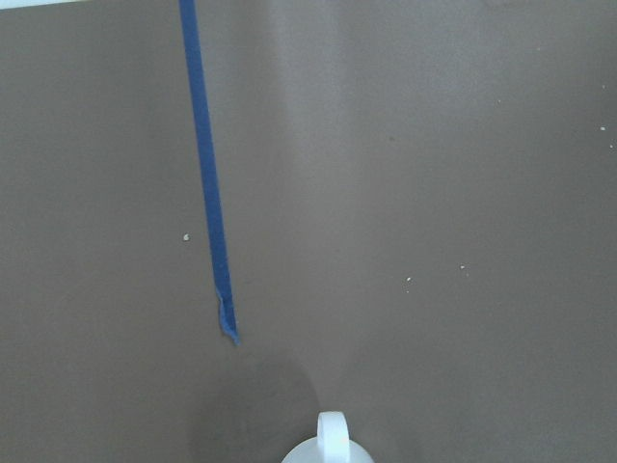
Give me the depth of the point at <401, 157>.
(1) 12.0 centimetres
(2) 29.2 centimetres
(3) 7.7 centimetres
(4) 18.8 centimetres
(2)
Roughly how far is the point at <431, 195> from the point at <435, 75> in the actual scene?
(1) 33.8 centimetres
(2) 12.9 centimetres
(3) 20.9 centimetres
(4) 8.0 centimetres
(4)
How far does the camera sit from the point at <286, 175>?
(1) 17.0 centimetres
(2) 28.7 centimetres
(2)
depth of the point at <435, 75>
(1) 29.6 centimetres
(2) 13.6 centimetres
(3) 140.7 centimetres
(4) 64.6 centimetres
(1)
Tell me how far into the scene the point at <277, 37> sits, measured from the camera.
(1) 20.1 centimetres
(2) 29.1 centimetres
(2)
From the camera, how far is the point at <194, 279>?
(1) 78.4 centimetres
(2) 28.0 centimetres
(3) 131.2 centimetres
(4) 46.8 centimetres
(2)
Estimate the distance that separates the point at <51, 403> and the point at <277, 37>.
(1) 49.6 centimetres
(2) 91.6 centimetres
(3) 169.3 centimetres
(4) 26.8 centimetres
(4)
